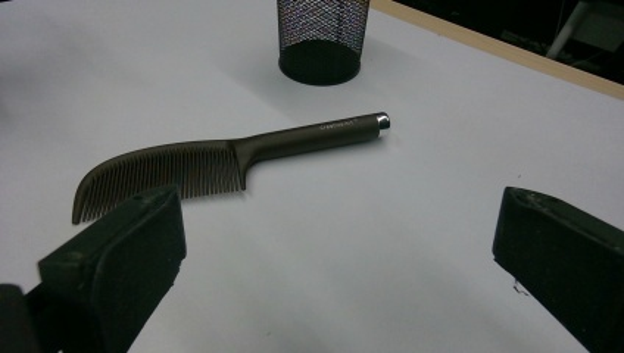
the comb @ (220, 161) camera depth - 0.218 m
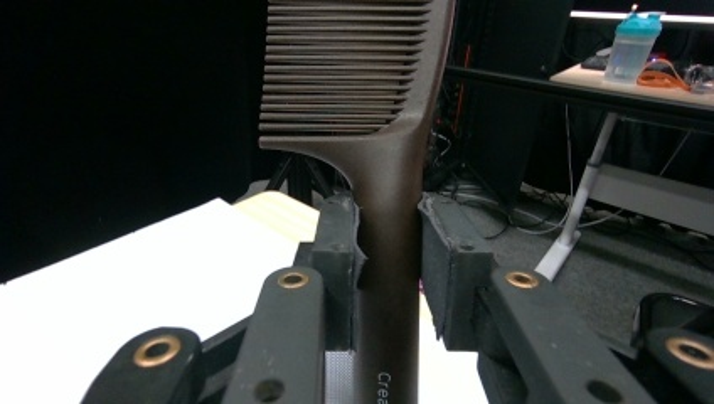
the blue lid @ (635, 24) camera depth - 0.869 m
